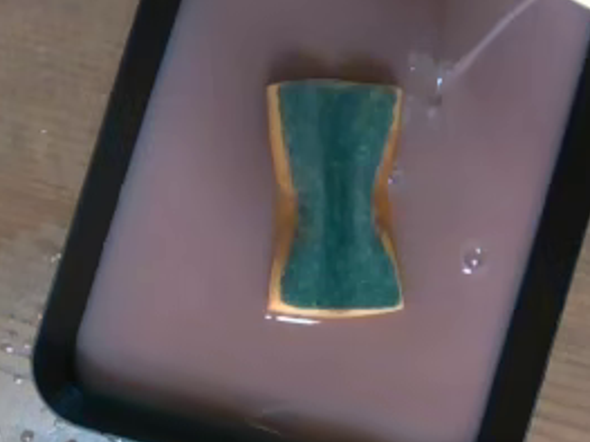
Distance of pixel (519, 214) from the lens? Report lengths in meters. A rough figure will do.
approx. 0.32 m
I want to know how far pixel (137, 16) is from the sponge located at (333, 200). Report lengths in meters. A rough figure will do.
approx. 0.11 m
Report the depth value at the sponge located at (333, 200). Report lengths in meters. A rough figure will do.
approx. 0.29 m
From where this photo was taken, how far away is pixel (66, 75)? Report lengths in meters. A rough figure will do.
approx. 0.31 m
